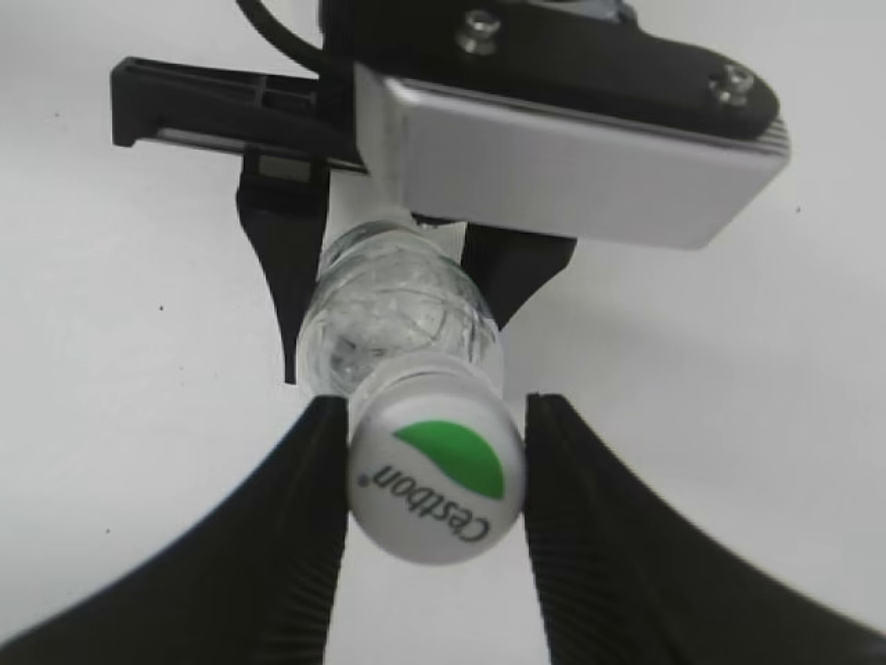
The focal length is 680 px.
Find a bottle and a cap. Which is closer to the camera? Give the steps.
Bottle: pixel (398, 338), depth: about 17.7 cm
Cap: pixel (438, 463), depth: about 11.2 cm
Compare the depths: 11.2 < 17.7
Closer: cap
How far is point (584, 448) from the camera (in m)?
0.10
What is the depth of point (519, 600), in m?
0.32
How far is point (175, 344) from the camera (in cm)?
27.5
